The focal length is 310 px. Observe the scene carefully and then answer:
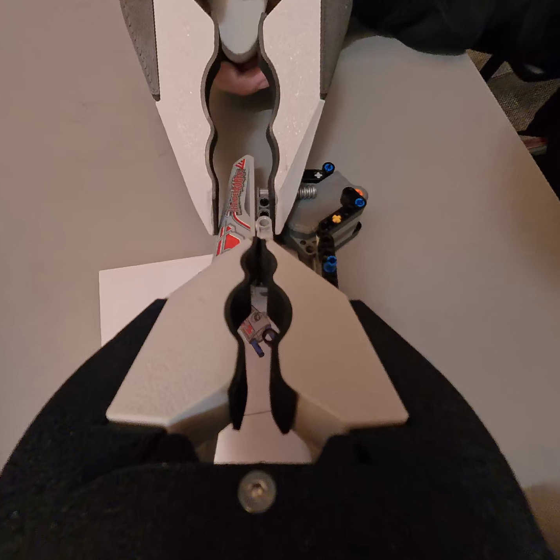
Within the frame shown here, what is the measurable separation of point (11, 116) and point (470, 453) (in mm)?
314

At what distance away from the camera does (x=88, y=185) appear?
0.21m

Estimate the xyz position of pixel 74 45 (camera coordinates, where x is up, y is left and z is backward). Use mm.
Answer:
(180, 159, -229)

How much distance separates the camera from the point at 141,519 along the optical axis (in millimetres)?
46

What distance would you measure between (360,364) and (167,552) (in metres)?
0.05

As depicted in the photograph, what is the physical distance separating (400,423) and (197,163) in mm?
129

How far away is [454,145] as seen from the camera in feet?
0.76

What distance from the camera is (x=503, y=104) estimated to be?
1.11 m

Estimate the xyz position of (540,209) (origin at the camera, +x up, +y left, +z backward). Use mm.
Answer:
(48, -174, -224)

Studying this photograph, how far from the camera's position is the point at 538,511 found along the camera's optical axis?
184 mm

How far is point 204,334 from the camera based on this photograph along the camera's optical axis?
84 mm

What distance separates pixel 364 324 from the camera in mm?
90

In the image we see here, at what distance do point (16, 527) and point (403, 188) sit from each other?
0.778 ft

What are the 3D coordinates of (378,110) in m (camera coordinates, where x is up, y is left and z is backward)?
(0.124, -0.071, -0.233)

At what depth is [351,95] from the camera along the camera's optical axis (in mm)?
234

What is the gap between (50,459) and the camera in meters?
0.06
